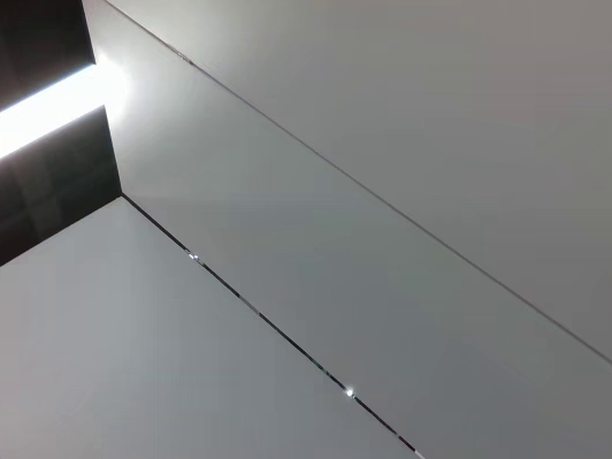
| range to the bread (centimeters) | not in this picture |
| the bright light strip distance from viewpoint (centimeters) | 175.3 |
